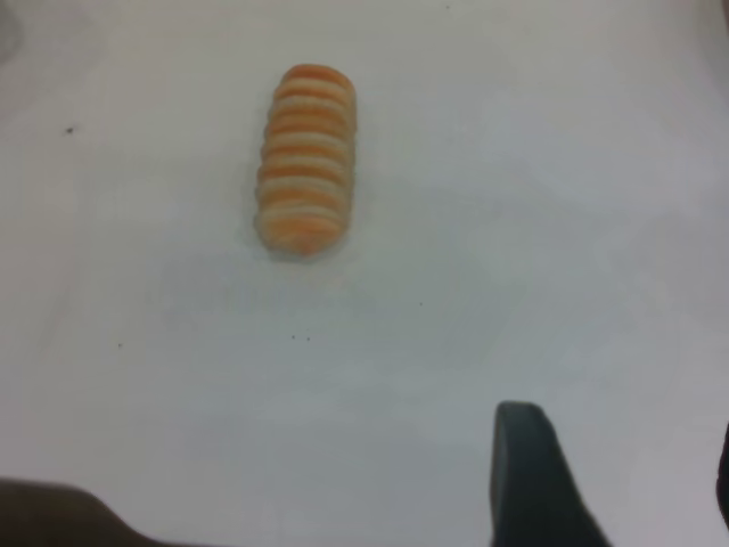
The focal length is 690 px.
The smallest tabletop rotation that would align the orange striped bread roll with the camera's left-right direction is 87 degrees.
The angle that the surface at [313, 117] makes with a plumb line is 87 degrees.
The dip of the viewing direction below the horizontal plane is 63 degrees.
